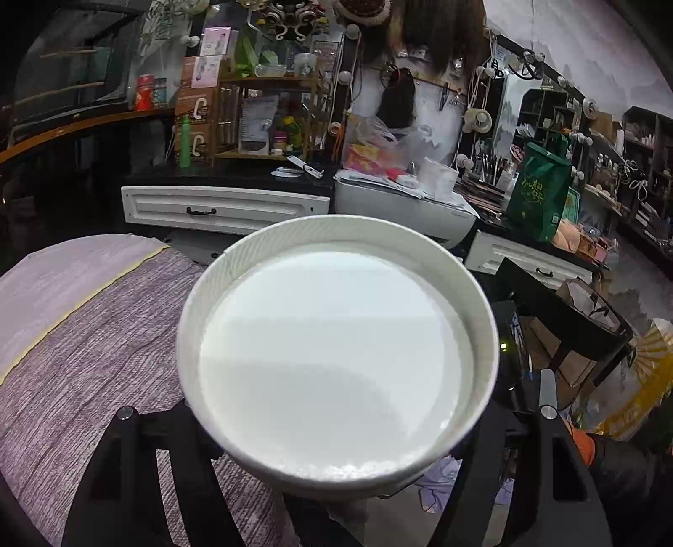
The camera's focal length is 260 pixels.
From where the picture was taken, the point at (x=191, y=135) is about 79.7 cm away.
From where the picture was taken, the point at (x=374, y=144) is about 65.6 cm away.
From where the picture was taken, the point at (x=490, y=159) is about 90.4 cm away.
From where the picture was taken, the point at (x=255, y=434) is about 6.5 cm away.
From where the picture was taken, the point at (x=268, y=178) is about 69.5 cm away.
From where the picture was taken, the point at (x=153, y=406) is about 16.7 cm away.
